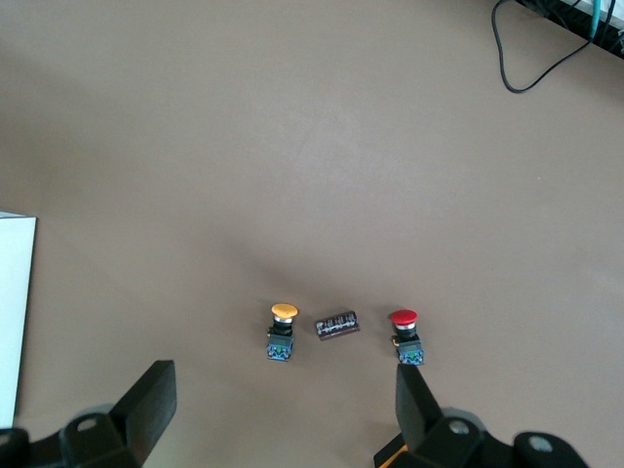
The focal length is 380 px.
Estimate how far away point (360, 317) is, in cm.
58.3
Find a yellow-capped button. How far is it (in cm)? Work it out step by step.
Location: (283, 311)
Edge pixels: (272, 311), (297, 311)
Size in pixels = 297 - 272 = 25 px
Physical size ≈ 3.7 cm
Distance from the camera = focal length * physical size / size in pixels = 380 * 3.7 / 25 = 56.2 cm
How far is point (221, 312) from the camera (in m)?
0.588
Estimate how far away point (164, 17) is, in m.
0.546
